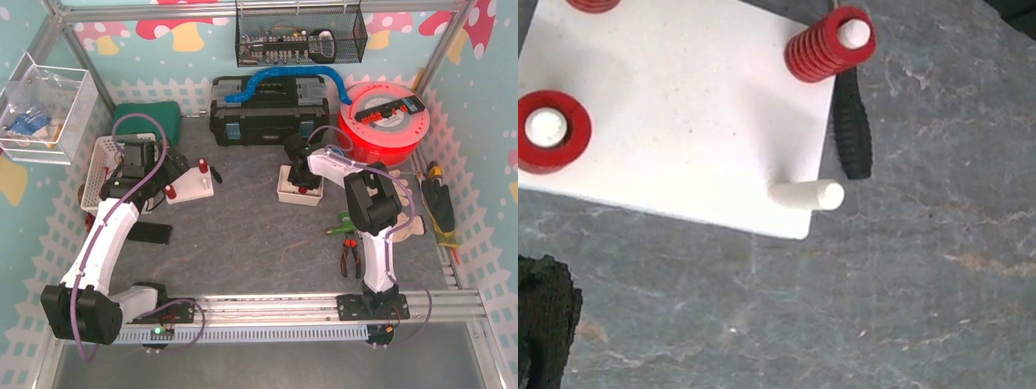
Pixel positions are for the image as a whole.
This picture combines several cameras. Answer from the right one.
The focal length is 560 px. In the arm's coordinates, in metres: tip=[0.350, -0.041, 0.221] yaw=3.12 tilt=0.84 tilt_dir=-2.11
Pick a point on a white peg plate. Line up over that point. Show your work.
White peg plate: at (672, 110)
Spot straight below the gripper: (645, 280)
Gap right in the image ≈ 0.004 m
Gap up in the image ≈ 0.085 m
Image right, in the arm's axes = (cos(yaw), sin(yaw)) = (cos(3.12), sin(3.12)) = (-1.000, 0.022)
Image up, in the arm's axes = (-sin(yaw), cos(yaw)) = (-0.022, -1.000)
Move = gap right * image right + gap up * image up = 0.004 * (-1.000, 0.022) + 0.085 * (-0.022, -1.000) = (-0.006, -0.085) m
Goal = tip + move = (0.350, -0.041) + (-0.006, -0.085) = (0.344, -0.126) m
Distance to move = sqrt((-0.006)^2 + (-0.085)^2) = 0.085 m
Lined up before the move (within 0.02 m)? 0.085 >= 0.02, so no
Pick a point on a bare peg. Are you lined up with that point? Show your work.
Bare peg: at (810, 192)
Spot straight below the gripper: (645, 280)
Gap right in the image ≈ 0.062 m
Gap up in the image ≈ 0.041 m
Image right, in the arm's axes = (cos(yaw), sin(yaw)) = (cos(3.12), sin(3.12)) = (-1.000, 0.022)
Image up, in the arm's axes = (-sin(yaw), cos(yaw)) = (-0.022, -1.000)
Move = gap right * image right + gap up * image up = 0.062 * (-1.000, 0.022) + 0.041 * (-0.022, -1.000) = (-0.063, -0.040) m
Goal = tip + move = (0.350, -0.041) + (-0.063, -0.040) = (0.287, -0.081) m
Distance to move = sqrt((-0.063)^2 + (-0.040)^2) = 0.075 m
Lined up (within 0.02 m)? 0.075 >= 0.02, so no
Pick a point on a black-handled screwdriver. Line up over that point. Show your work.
Black-handled screwdriver: at (849, 135)
Spot straight below the gripper: (645, 280)
Gap right in the image ≈ 0.109 m
Gap up in the image ≈ 0.083 m
Image right, in the arm's axes = (cos(yaw), sin(yaw)) = (cos(3.12), sin(3.12)) = (-1.000, 0.022)
Image up, in the arm's axes = (-sin(yaw), cos(yaw)) = (-0.022, -1.000)
Move = gap right * image right + gap up * image up = 0.109 * (-1.000, 0.022) + 0.083 * (-0.022, -1.000) = (-0.111, -0.081) m
Goal = tip + move = (0.350, -0.041) + (-0.111, -0.081) = (0.239, -0.122) m
Distance to move = sqrt((-0.111)^2 + (-0.081)^2) = 0.137 m
Lined up before the move (within 0.02 m)? 0.137 >= 0.02, so no
